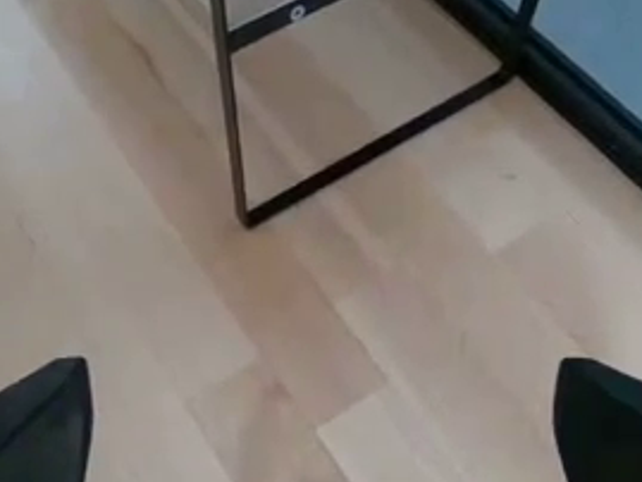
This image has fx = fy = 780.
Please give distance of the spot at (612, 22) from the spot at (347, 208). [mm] approximately 1452 mm
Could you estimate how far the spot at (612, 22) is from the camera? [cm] approximately 170.5 cm
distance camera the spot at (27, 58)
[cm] approximately 51.3 cm
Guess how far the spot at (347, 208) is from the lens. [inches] approximately 17.9 in
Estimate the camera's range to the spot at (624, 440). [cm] approximately 9.4 cm
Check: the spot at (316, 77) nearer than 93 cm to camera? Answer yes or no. yes
